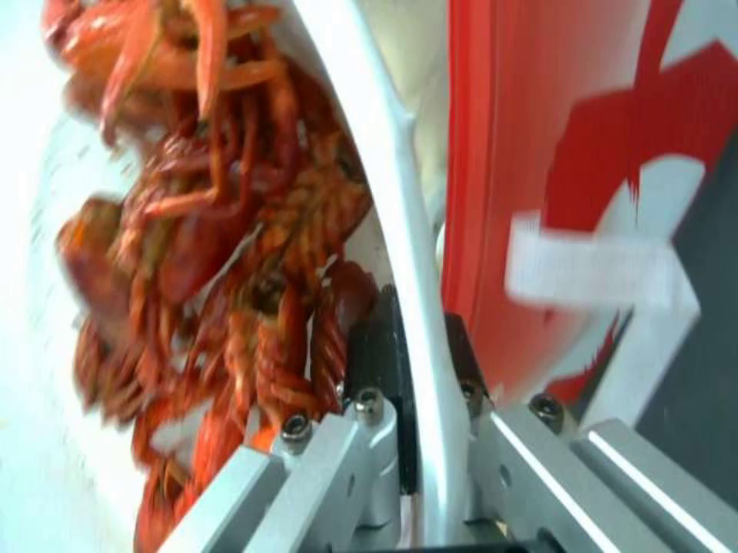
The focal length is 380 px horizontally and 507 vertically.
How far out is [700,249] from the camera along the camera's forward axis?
319 mm

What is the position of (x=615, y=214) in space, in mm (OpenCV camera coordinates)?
(147, -29, 226)

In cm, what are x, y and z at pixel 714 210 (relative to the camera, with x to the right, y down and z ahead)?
(28.2, -4.2, 30.9)

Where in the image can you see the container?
(400,230)

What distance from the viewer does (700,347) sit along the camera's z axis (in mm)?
324

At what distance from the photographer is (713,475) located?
0.323 metres

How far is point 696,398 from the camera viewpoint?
1.081 ft

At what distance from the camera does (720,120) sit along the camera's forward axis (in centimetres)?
25.3

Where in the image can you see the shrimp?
(231, 253)

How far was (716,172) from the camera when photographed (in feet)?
0.970

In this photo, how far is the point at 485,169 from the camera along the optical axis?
7.13 inches

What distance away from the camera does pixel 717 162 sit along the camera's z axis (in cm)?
28.5
